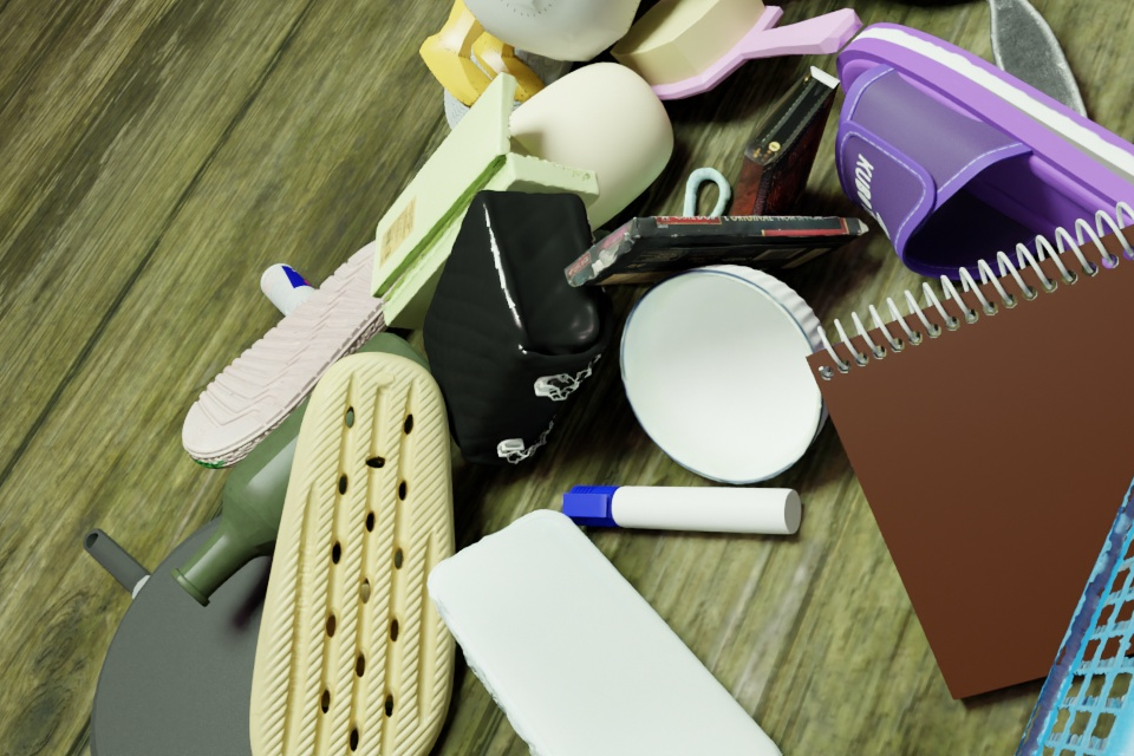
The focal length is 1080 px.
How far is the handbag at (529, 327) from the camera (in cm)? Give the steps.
Opposite edges: (517, 192), (517, 463)
Real size: about 16.4 cm
Apparent size = 463 - 192 = 271 px
Depth = focal length * real size / apparent size = 1080 * 16.4 / 271 = 65.4 cm
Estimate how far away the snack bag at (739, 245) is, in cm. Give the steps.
Opposite edges: (575, 259), (867, 228)
Real size: about 16.0 cm
Apparent size = sqrt((867 - 575)^2 + (259 - 228)^2) = 294 px
Depth = focal length * real size / apparent size = 1080 * 16.0 / 294 = 58.8 cm
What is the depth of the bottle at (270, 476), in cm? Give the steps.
Opposite edges: (396, 335), (186, 591)
Real size: about 21.7 cm
Apparent size = sqrt((396 - 186)^2 + (591 - 335)^2) = 331 px
Depth = focal length * real size / apparent size = 1080 * 21.7 / 331 = 70.8 cm
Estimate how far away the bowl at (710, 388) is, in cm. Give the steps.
Opposite edges: (725, 265), (725, 484)
Real size: about 11.8 cm
Apparent size = 484 - 265 = 219 px
Depth = focal length * real size / apparent size = 1080 * 11.8 / 219 = 58.2 cm
